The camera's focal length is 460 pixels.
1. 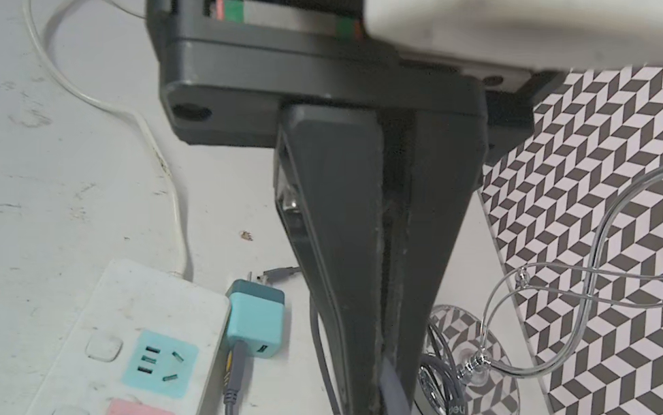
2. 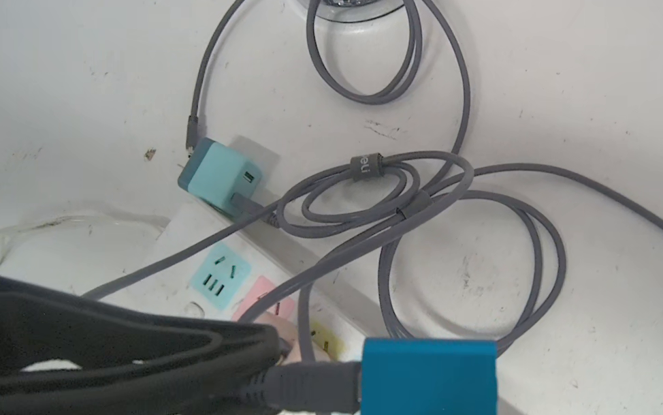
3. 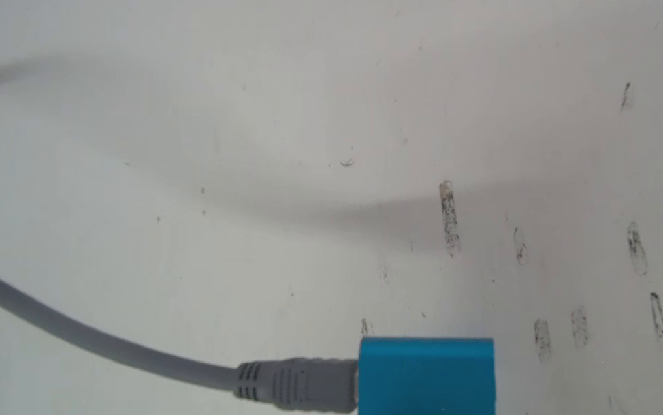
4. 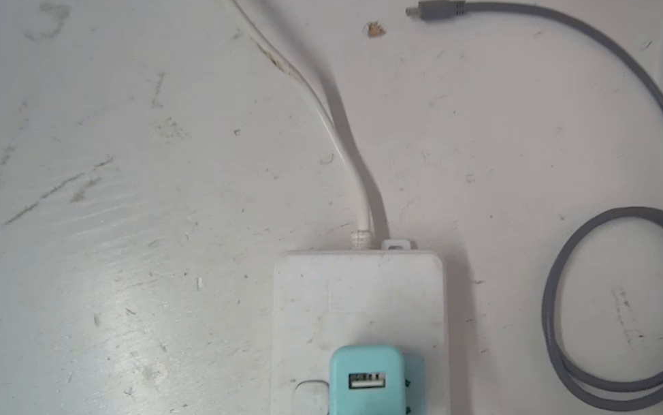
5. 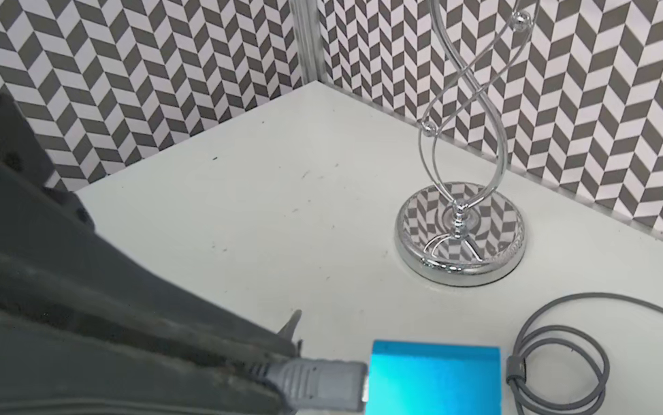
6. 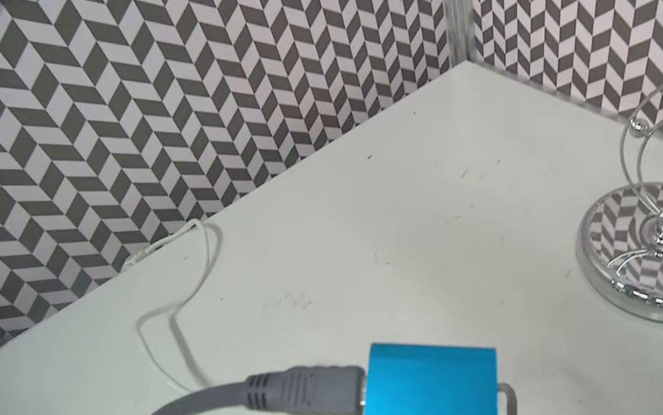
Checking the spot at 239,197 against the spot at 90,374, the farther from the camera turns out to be the spot at 239,197.
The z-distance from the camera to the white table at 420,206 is 50.8 centimetres.
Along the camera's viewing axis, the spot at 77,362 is 48.0 centimetres out.
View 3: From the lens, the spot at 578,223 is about 12.8 centimetres away.
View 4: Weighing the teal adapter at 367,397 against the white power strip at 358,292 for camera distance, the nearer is the teal adapter.
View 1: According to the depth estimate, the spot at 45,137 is 39.0 centimetres from the camera.
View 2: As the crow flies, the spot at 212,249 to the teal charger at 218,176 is 5.3 centimetres.
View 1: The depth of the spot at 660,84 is 51.4 centimetres.
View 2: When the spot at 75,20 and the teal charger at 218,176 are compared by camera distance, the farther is the spot at 75,20.
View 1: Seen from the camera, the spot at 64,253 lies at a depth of 34.0 centimetres.
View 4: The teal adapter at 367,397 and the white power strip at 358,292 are 4.9 centimetres apart.
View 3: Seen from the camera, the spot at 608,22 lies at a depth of 13.7 centimetres.
